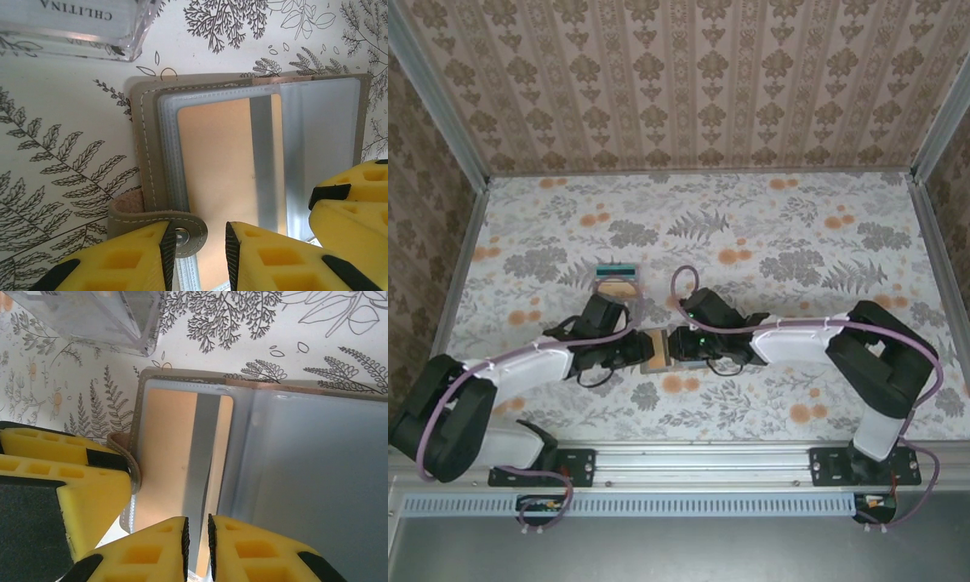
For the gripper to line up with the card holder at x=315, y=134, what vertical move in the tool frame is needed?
Up: 0.7 inches
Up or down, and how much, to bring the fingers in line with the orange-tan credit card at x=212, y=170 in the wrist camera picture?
Up: 0.7 inches
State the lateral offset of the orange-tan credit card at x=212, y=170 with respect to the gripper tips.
Right: 0.2 inches
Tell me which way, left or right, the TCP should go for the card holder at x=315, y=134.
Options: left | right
right
